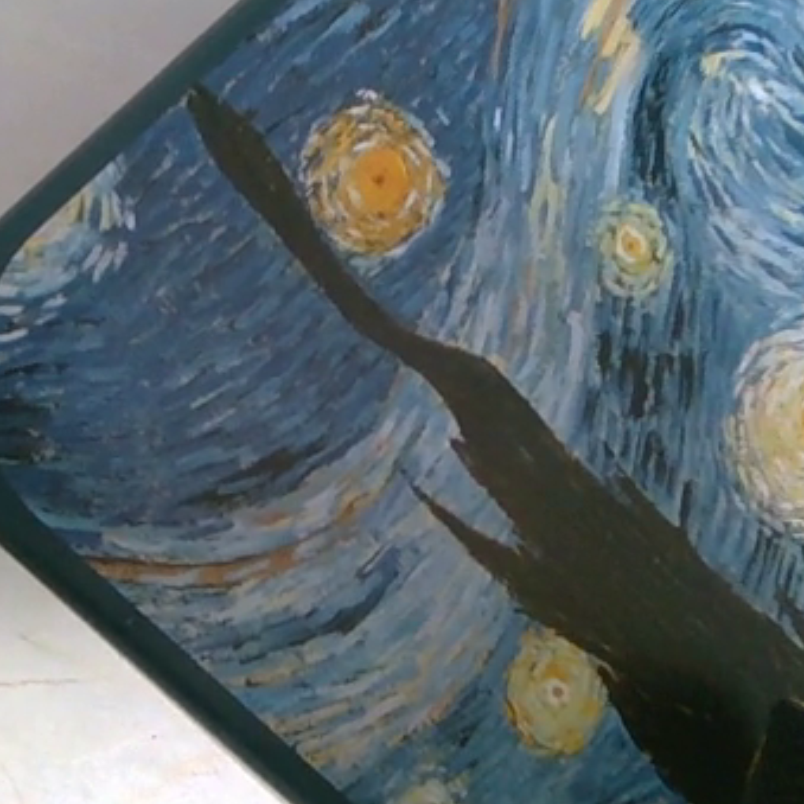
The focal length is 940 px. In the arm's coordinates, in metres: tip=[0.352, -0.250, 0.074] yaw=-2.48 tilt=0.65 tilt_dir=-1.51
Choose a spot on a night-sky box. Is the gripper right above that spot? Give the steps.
Night-sky box: pixel (518, 390)
Spot straight below the gripper: (159, 654)
Offset right in the picture ≈ 0.025 m
Offset up in the picture ≈ 0.037 m
Picture right, in the arm's axes = (cos(yaw), sin(yaw)) = (cos(-2.48), sin(-2.48)) = (-0.789, -0.614)
Picture up, in the arm's axes = (-sin(yaw), cos(yaw)) = (0.614, -0.789)
Move = offset right * picture right + offset up * picture up = 0.025 * (-0.789, -0.614) + 0.037 * (0.614, -0.789) = (0.003, -0.045) m
Target = tip + move = (0.352, -0.250) + (0.003, -0.045) = (0.355, -0.295) m
Distance to move = sqrt(0.003^2 + (-0.045)^2) = 0.045 m
Lined up (within 0.02 m)? 0.045 >= 0.02, so no
